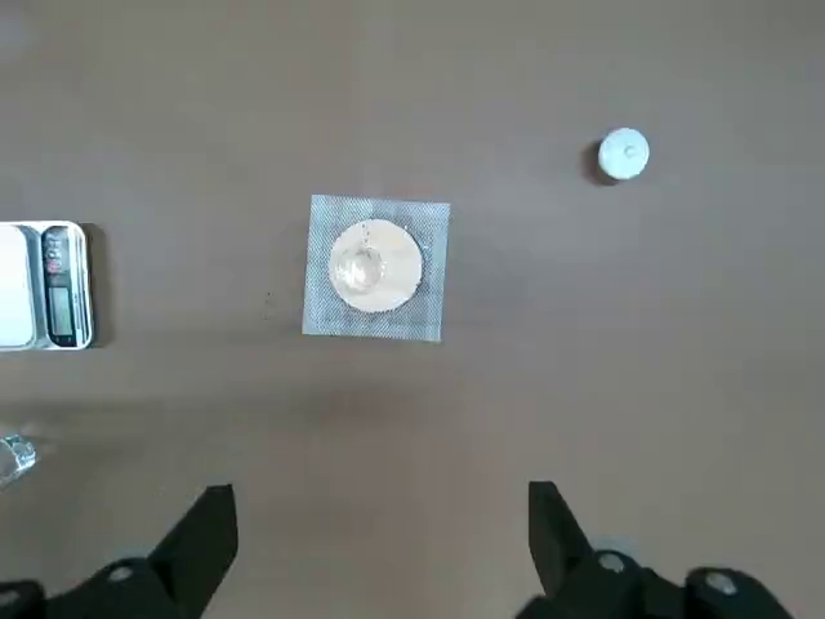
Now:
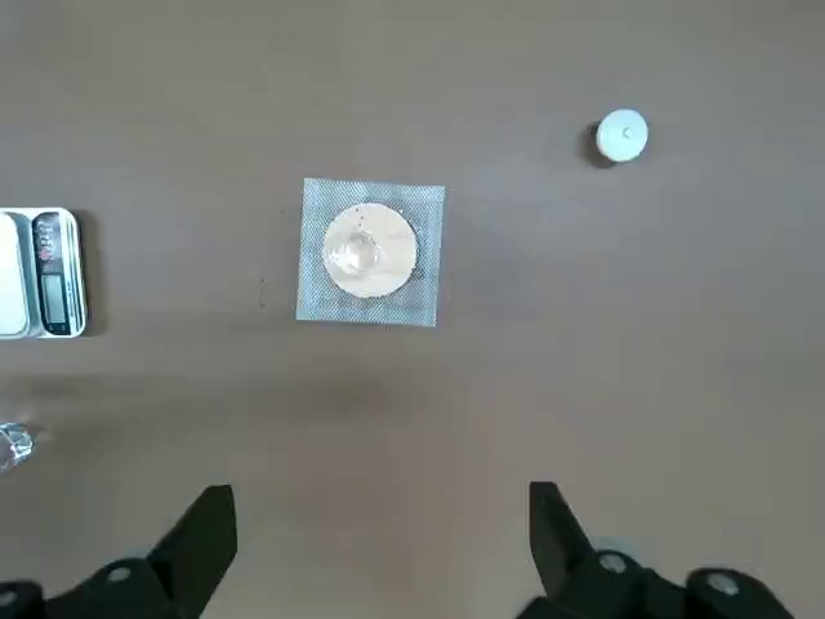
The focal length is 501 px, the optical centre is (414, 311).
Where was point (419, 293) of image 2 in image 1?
[424, 308]
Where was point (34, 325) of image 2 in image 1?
[40, 337]
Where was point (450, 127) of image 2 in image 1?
[454, 144]
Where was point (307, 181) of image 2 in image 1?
[314, 198]
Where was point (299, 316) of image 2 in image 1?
[306, 330]
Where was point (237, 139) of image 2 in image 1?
[245, 156]
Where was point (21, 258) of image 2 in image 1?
[29, 271]
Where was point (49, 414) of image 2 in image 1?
[53, 426]
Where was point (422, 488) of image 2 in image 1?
[425, 502]
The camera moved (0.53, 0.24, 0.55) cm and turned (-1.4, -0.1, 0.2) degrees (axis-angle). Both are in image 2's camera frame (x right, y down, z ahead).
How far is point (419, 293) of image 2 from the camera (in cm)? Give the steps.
Same point in image 1: (424, 308)
Lens distortion: small
Corrected for the turn = (424, 308) rotated by (1.4, 0.1, -0.2) degrees = (425, 296)
Parallax in x = 425 - 419 = 6 px, too small to triangulate
Estimated depth: about 45.0 cm
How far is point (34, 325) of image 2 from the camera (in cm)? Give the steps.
Same point in image 1: (40, 337)
Lens distortion: small
Corrected for the turn = (40, 337) rotated by (1.4, 0.1, -0.2) degrees = (42, 326)
Parallax in x = 42 - 34 = 8 px, too small to triangulate
Estimated depth: about 56.6 cm
